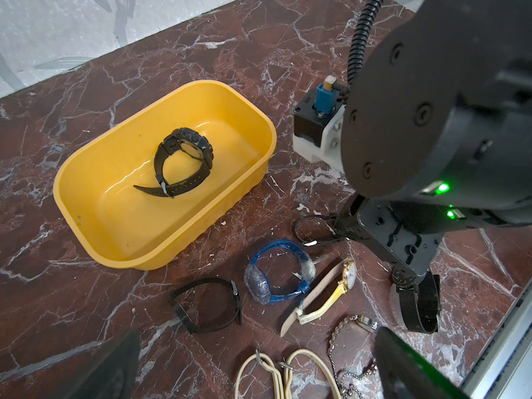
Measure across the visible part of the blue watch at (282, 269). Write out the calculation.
True size ≈ 8.0 cm
Edges: (245, 282), (311, 260)
Size in the image = √((311 - 245)² + (282 - 260)²) = 70 px
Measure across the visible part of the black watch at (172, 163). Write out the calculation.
True size ≈ 7.1 cm
Edges: (155, 153), (202, 182)
Size in the image = √((202 - 155)² + (182 - 153)²) = 55 px
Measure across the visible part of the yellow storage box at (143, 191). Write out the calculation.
True size ≈ 24.6 cm
Edges: (76, 236), (264, 114)
Size in the image = √((264 - 76)² + (236 - 114)²) = 224 px
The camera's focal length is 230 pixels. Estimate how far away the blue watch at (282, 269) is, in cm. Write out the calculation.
Depth = focal length · true size / size in the image = 230 · 8.0 / 70 = 26.3 cm
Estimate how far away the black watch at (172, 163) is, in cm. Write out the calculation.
Depth = focal length · true size / size in the image = 230 · 7.1 / 55 = 29.7 cm
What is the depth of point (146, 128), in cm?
31.6
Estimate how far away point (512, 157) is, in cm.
6.7
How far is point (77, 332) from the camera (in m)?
0.254
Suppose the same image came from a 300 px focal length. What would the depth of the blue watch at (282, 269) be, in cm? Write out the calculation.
Depth = focal length · true size / size in the image = 300 · 8.0 / 70 = 34.3 cm
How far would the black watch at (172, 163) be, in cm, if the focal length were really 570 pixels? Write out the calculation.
Depth = focal length · true size / size in the image = 570 · 7.1 / 55 = 73.6 cm
